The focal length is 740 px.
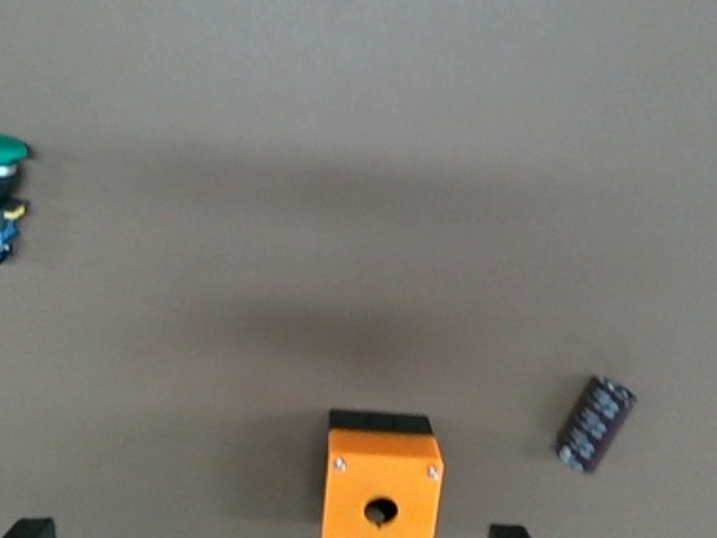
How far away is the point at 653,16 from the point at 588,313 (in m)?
0.19

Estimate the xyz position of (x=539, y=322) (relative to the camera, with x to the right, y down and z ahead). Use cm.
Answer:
(12.3, 3.7, 50.4)

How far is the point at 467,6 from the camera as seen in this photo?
44.5 cm

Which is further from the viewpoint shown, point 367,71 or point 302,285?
point 302,285

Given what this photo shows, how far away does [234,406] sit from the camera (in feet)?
1.68

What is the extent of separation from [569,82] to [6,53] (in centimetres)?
34.7

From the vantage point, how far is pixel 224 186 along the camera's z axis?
18.41 inches

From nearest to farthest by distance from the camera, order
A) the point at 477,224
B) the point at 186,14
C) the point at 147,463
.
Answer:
1. the point at 186,14
2. the point at 477,224
3. the point at 147,463

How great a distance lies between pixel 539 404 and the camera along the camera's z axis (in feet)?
1.71

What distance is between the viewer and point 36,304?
483 millimetres

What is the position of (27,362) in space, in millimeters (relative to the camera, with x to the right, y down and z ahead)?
(-228, 65, 494)

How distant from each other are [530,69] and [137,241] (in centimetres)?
27.2

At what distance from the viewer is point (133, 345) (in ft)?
1.62

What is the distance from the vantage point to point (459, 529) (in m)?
0.55

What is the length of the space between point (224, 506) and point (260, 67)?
0.31 m

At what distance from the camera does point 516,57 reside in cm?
45.5

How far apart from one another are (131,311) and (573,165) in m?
0.30

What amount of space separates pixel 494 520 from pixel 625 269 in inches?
8.16

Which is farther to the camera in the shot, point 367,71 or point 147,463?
point 147,463

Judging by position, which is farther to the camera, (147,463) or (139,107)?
(147,463)

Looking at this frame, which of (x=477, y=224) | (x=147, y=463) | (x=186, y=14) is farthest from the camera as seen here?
(x=147, y=463)

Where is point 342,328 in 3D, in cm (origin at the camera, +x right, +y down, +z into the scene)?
(-1.1, 4.1, 49.8)

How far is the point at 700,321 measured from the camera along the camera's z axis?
50.9cm
